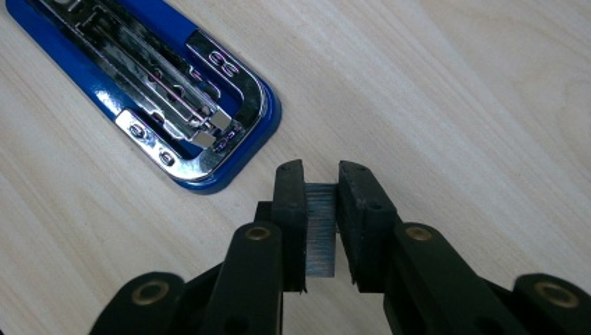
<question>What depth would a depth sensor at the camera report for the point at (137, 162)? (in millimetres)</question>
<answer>139 mm</answer>
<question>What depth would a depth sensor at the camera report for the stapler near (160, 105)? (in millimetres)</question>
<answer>124 mm</answer>
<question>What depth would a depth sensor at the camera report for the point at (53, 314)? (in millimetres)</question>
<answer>136 mm</answer>
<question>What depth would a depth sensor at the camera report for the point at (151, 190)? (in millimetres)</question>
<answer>138 mm</answer>
